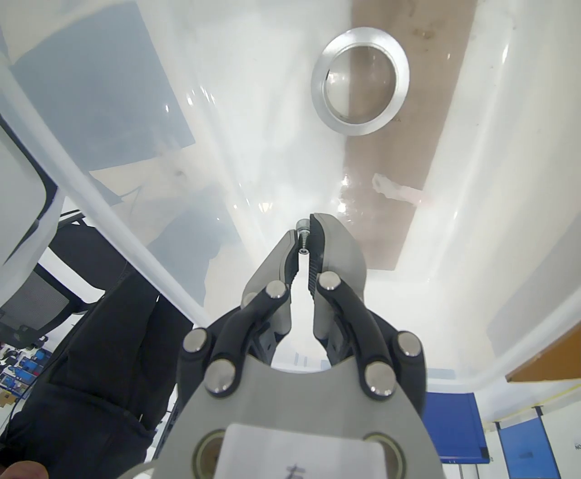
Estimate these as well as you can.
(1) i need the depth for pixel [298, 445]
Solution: 4.5 centimeters
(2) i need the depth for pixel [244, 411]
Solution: 5.2 centimeters
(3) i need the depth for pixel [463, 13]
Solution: 9.6 centimeters
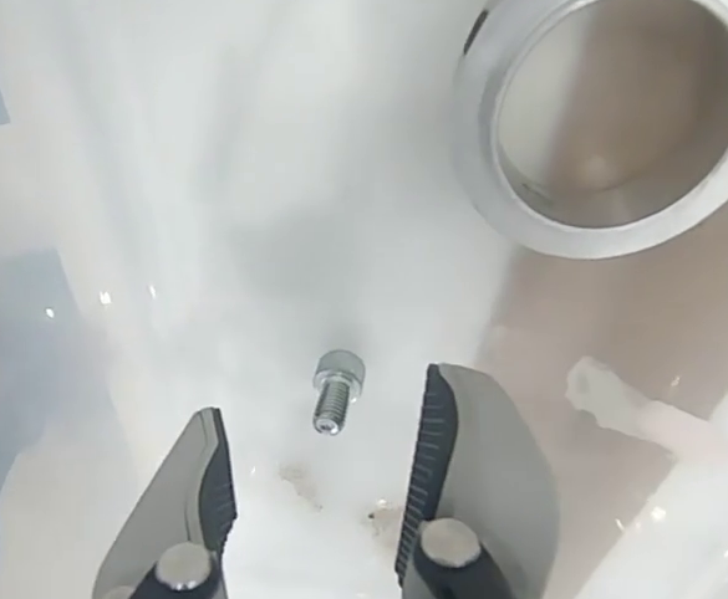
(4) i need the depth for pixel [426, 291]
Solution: 14.3 centimeters
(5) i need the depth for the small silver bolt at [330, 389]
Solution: 15.4 centimeters
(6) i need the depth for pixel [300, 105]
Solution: 12.2 centimeters
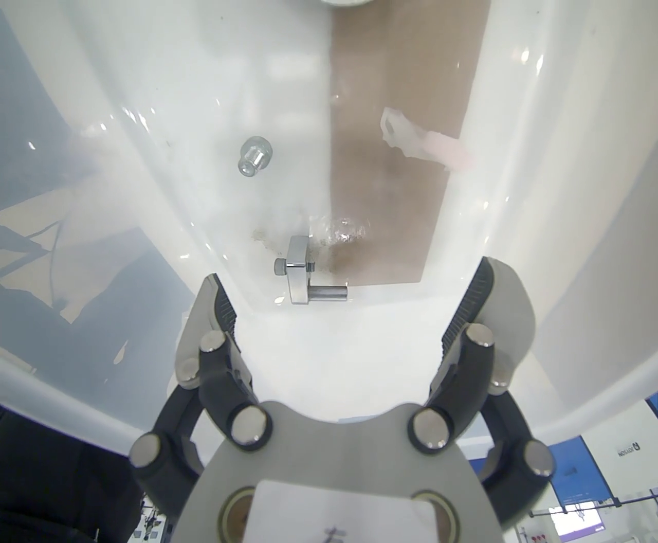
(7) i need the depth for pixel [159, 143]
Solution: 10.3 centimeters
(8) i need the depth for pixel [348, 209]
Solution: 13.4 centimeters
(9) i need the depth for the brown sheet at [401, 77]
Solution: 9.6 centimeters
